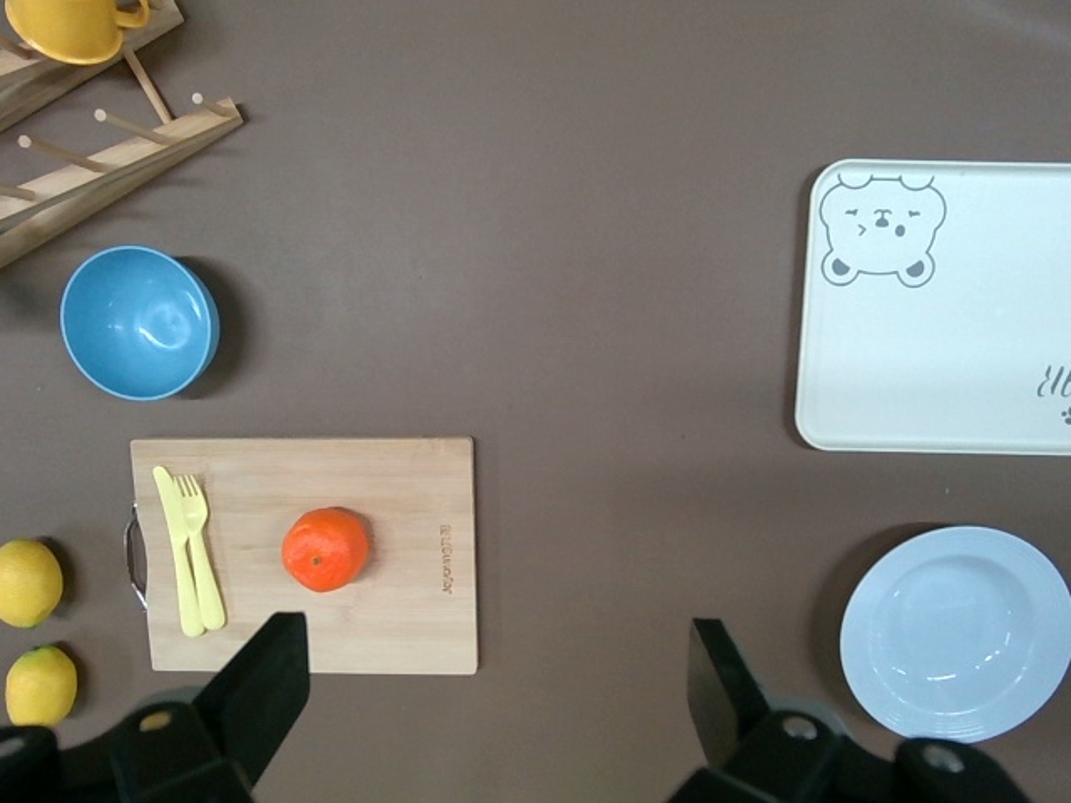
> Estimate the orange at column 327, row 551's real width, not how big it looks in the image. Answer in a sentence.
Width-wise, the orange at column 327, row 551 comes in at 3.1 inches.
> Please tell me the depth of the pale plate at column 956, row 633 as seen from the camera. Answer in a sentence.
From the viewpoint of this photo, the pale plate at column 956, row 633 is 25.1 inches away.
